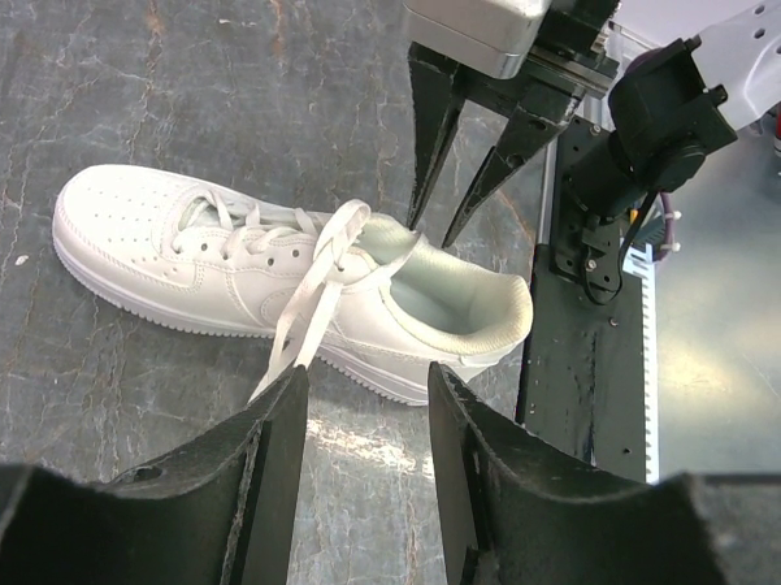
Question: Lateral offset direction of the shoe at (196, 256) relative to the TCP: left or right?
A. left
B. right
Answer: A. left

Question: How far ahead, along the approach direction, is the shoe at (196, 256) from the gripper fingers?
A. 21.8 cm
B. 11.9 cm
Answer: B. 11.9 cm

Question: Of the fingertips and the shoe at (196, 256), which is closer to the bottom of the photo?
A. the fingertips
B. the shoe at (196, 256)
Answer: A. the fingertips

